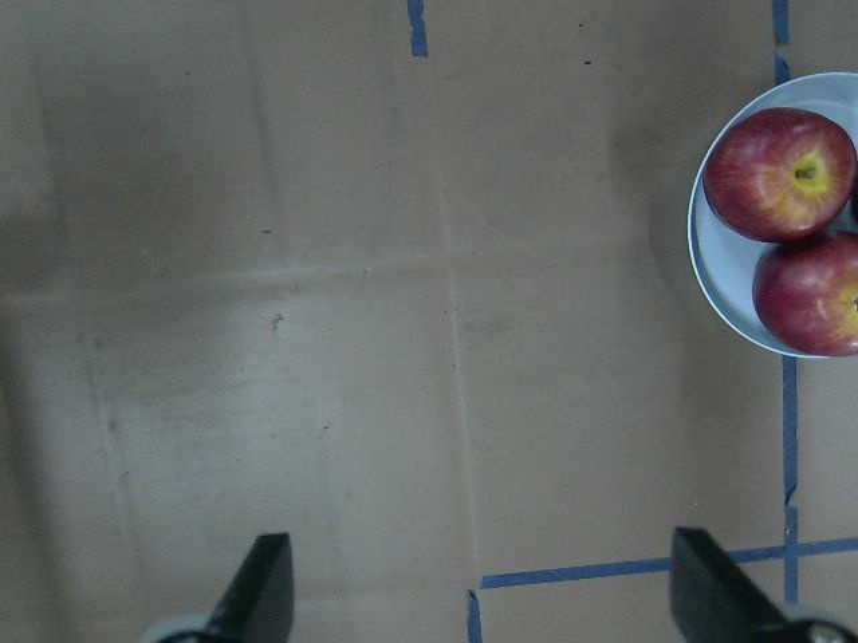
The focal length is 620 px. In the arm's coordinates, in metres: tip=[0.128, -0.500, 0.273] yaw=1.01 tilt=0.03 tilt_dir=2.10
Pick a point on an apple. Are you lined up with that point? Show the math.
Apple: at (779, 174)
Where the gripper would land: (446, 375)
Error right in the image ≈ 0.187 m
Error up in the image ≈ 0.122 m
Image right, in the arm's axes = (cos(yaw), sin(yaw)) = (cos(1.01), sin(1.01)) = (0.532, 0.847)
Image up, in the arm's axes = (-sin(yaw), cos(yaw)) = (-0.847, 0.532)
Move = error right × image right + error up × image up = 0.187 × (0.532, 0.847) + 0.122 × (-0.847, 0.532) = (-0.004, 0.223) m
Goal = tip + move = (0.128, -0.500) + (-0.004, 0.223) = (0.124, -0.277) m
Distance to move = √((-0.004)² + 0.223²) = 0.223 m
Lined up (within 0.02 m)? 0.223 ≥ 0.02, so no
